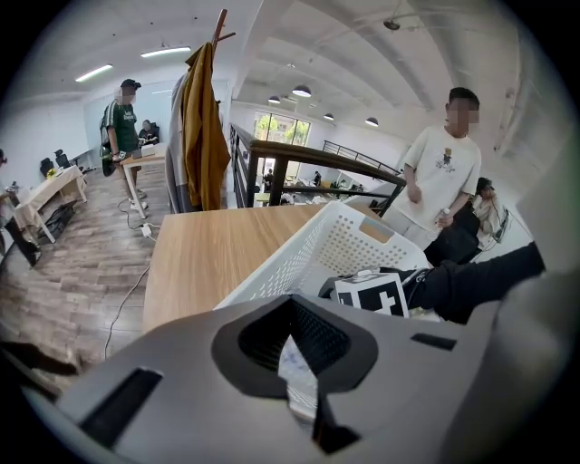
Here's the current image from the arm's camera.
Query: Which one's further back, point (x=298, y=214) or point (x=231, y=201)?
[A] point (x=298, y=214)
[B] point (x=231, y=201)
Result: B
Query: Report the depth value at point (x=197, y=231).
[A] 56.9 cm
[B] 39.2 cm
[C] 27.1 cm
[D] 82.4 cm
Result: B
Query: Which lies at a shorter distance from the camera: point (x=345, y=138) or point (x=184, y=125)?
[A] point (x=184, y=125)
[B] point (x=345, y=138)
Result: A
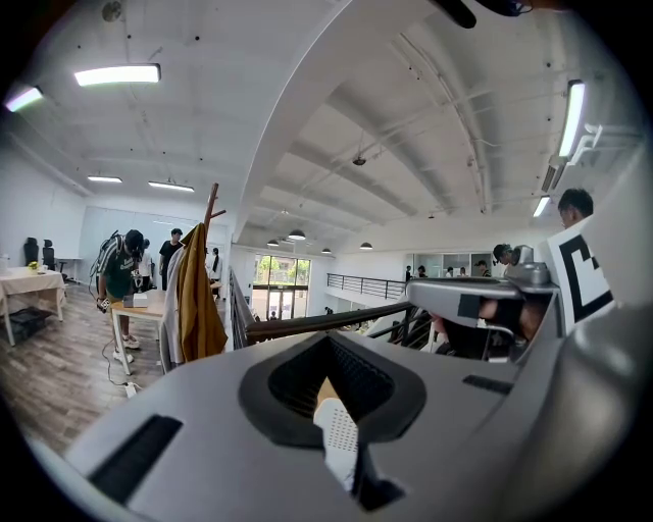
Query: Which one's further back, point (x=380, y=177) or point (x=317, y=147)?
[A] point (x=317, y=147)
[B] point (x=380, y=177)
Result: B
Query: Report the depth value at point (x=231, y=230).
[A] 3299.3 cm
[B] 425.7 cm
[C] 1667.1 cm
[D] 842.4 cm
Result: B
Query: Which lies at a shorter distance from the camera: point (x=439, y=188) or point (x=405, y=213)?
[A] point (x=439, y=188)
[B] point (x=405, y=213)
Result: A
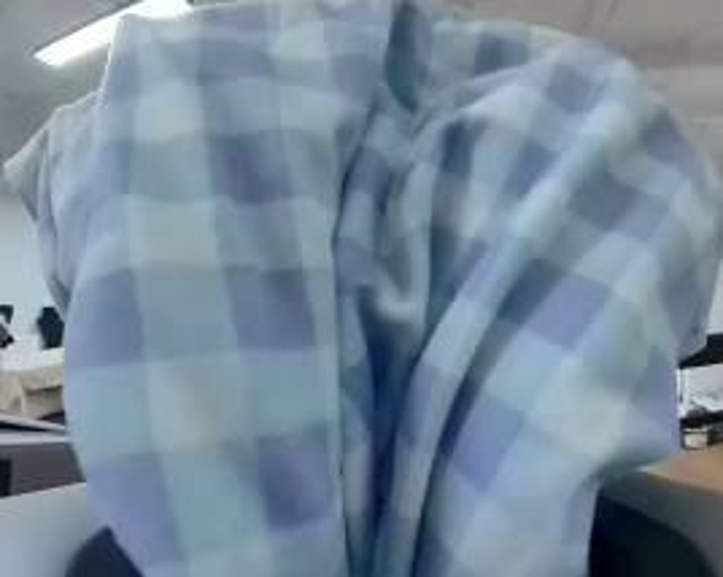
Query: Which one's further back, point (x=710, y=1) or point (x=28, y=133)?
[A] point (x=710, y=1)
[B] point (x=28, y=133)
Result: B
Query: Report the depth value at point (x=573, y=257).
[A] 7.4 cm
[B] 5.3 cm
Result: A
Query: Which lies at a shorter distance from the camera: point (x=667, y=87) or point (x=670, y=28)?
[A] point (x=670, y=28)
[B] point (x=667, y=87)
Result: A
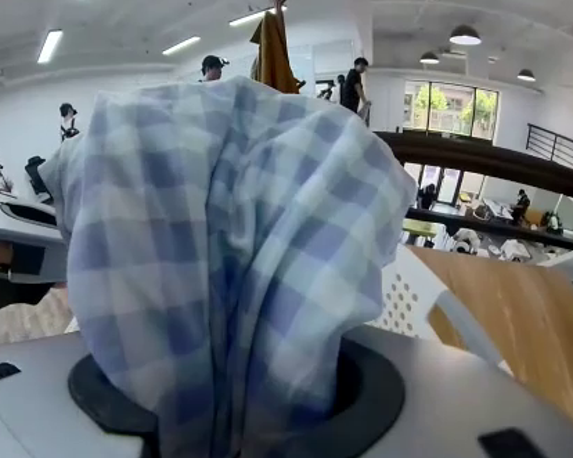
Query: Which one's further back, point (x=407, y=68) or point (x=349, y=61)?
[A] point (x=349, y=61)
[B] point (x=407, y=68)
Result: B
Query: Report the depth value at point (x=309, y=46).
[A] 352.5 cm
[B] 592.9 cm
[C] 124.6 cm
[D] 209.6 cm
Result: A
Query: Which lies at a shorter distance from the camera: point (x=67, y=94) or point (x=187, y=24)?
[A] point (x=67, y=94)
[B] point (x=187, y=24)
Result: A
